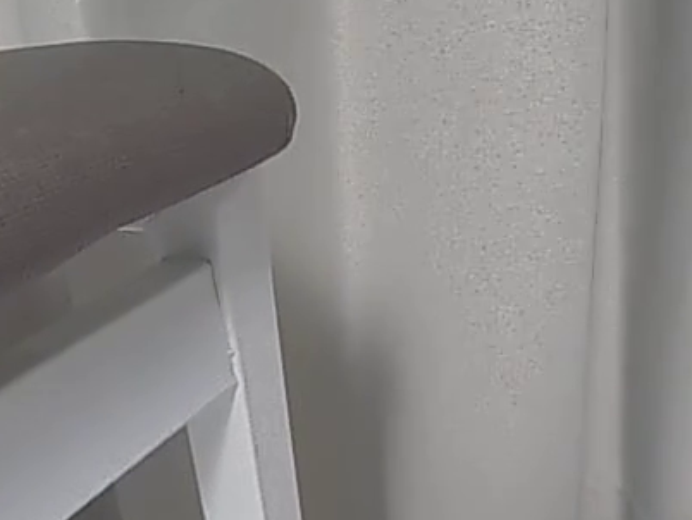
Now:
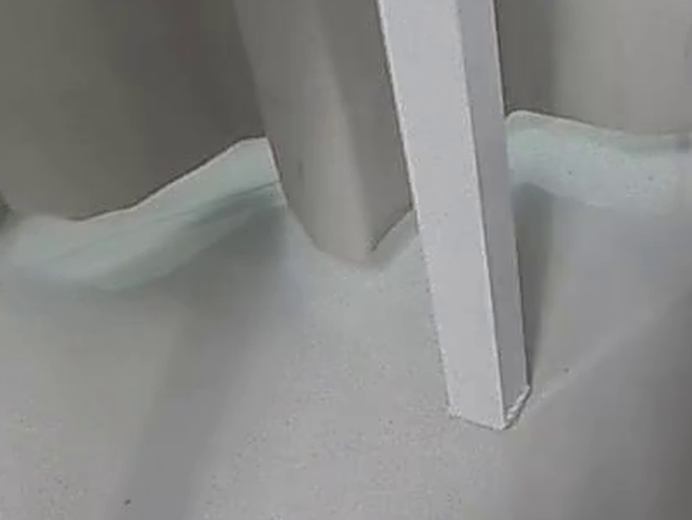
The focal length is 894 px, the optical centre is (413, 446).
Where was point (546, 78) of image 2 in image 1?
out of view
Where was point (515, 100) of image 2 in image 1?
out of view
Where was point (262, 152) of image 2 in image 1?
out of view
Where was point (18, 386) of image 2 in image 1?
out of view
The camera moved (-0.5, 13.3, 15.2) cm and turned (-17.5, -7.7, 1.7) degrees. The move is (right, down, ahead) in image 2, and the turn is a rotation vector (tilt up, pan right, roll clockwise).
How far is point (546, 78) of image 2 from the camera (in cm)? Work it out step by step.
In image 1: out of view, so can't triangulate
Estimated depth ≈ 45.7 cm
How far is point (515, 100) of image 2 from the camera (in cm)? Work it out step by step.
In image 1: out of view, so can't triangulate
Estimated depth ≈ 47.5 cm
